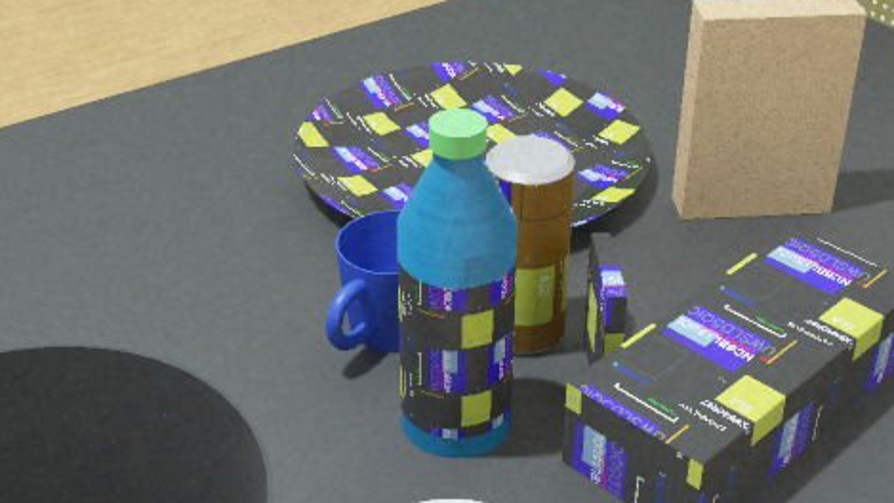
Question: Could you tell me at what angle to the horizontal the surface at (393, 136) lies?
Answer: approx. 0 degrees

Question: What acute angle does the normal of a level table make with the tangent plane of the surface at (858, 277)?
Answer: approx. 90 degrees

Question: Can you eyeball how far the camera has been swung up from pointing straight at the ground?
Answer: approx. 55 degrees

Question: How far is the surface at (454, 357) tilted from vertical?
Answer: approx. 0 degrees

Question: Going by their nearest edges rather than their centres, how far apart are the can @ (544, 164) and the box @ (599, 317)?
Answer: approx. 1.3 cm

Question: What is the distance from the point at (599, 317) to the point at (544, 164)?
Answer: approx. 9.6 cm

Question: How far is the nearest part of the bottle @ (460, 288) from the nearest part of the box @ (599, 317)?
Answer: approx. 5.4 cm

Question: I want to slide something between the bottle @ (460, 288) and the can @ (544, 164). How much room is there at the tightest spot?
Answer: approx. 3.6 cm

